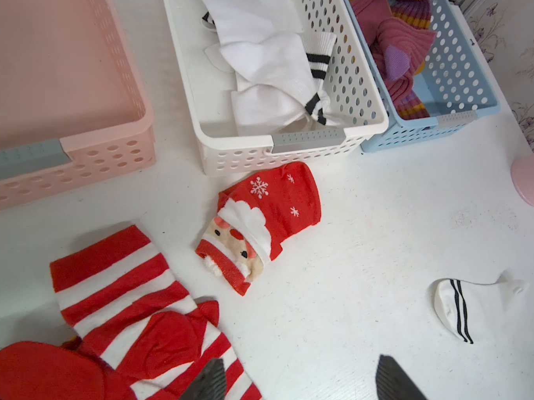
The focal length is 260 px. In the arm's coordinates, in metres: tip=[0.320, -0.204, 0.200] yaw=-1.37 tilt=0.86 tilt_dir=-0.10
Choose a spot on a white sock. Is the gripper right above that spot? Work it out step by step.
White sock: at (476, 309)
Spot straight below the gripper: (242, 339)
Gap right in the image ≈ 0.322 m
Gap up in the image ≈ 0.030 m
Image right, in the arm's axes = (cos(yaw), sin(yaw)) = (cos(-1.37), sin(-1.37)) = (0.199, -0.980)
Image up, in the arm's axes = (-sin(yaw), cos(yaw)) = (0.980, 0.199)
Move = gap right * image right + gap up * image up = 0.322 * (0.199, -0.980) + 0.030 * (0.980, 0.199) = (0.093, -0.310) m
Goal = tip + move = (0.320, -0.204) + (0.093, -0.310) = (0.413, -0.514) m
Length of the move = sqrt(0.093^2 + (-0.310)^2) = 0.324 m
Lined up (within 0.02 m)? 0.324 >= 0.02, so no
